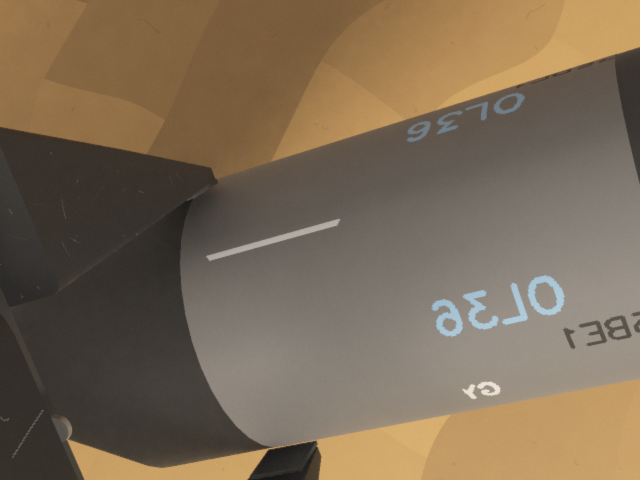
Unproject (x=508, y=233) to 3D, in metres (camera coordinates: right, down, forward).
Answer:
(0.040, -0.001, 0.214)

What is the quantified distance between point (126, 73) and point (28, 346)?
0.430 ft

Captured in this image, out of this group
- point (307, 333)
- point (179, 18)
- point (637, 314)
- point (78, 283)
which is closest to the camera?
point (637, 314)

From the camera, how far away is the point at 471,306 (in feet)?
0.72

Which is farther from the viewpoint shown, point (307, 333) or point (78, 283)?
point (78, 283)

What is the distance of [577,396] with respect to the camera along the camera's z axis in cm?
35.9

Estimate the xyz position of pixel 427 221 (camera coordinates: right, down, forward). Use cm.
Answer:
(2.4, -0.4, 22.2)

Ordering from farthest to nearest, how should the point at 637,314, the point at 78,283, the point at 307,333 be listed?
the point at 78,283 → the point at 307,333 → the point at 637,314

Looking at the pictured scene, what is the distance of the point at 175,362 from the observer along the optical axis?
24.7cm

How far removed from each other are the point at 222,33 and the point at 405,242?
6.87 inches

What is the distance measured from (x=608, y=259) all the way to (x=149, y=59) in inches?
8.47

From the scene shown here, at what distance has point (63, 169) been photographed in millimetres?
187

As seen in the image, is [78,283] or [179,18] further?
[179,18]

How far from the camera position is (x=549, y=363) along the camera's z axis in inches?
8.78

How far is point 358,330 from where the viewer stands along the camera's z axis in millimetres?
229

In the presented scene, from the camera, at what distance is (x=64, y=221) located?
0.18m

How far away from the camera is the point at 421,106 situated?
0.37 m

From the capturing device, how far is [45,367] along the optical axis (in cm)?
26.8

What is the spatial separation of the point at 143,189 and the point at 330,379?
63 millimetres

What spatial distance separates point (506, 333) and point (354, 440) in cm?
15.0

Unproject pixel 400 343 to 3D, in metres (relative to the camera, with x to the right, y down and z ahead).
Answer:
(0.018, 0.023, 0.227)

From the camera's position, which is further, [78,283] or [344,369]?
[78,283]

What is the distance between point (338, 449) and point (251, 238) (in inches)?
5.51
